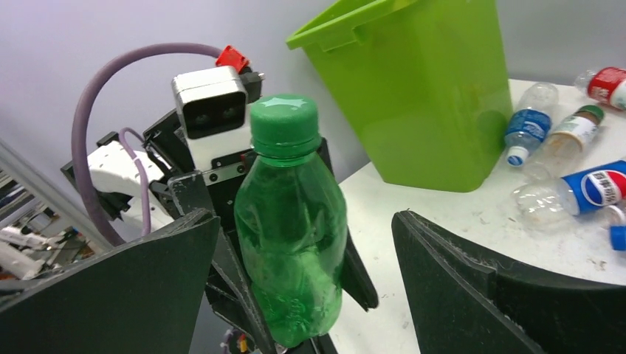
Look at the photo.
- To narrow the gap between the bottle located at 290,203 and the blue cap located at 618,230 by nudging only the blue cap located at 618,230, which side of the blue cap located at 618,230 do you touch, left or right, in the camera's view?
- right
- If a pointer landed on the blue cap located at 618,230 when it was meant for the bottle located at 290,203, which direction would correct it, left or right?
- left
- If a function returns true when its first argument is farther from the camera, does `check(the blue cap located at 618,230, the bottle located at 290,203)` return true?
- yes
